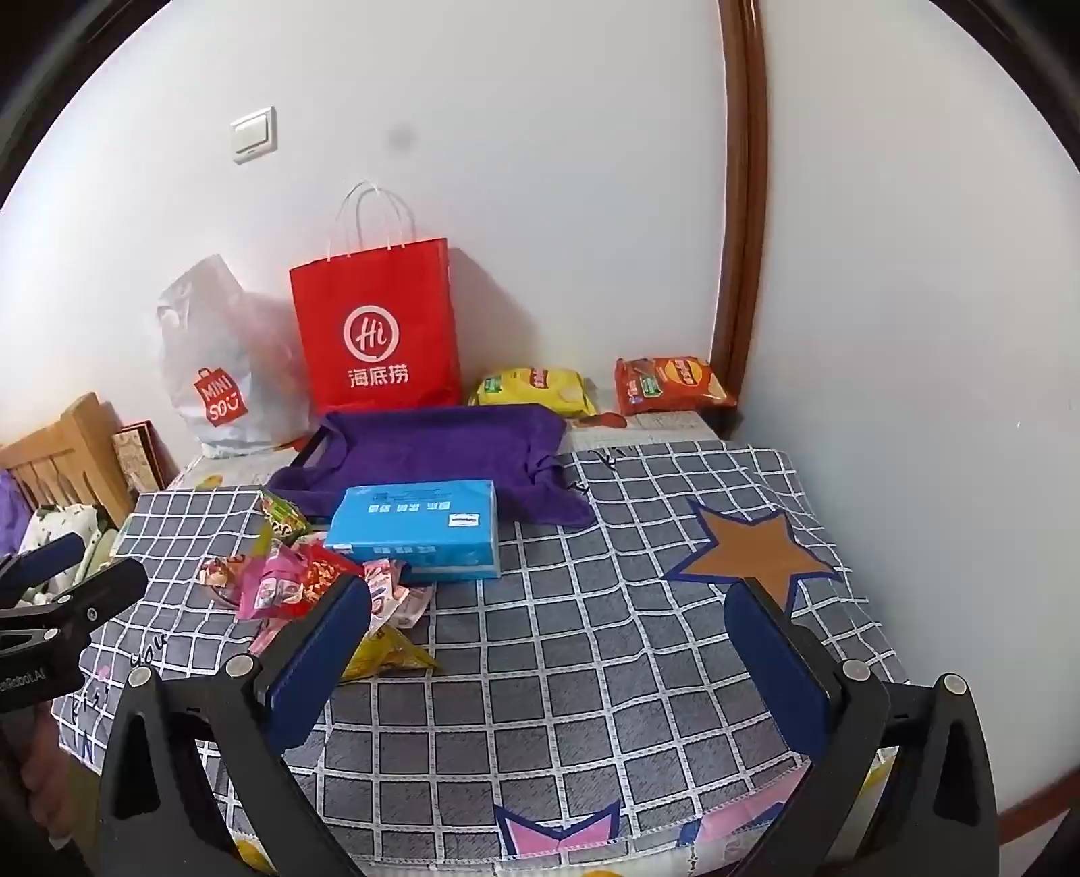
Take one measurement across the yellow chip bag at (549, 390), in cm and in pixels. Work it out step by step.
True span ≈ 16.4 cm
Edges: (481, 381), (587, 396)
Apparent span = √((587 - 481)² + (396 - 381)²) = 107 px
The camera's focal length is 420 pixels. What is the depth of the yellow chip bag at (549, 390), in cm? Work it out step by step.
Depth = focal length × true span / apparent span = 420 × 16.4 / 107 = 64.4 cm
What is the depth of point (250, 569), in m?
0.278
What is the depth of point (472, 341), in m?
0.663
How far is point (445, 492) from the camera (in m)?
0.378
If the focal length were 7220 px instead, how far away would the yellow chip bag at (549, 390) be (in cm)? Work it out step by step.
Depth = focal length × true span / apparent span = 7220 × 16.4 / 107 = 1106.6 cm
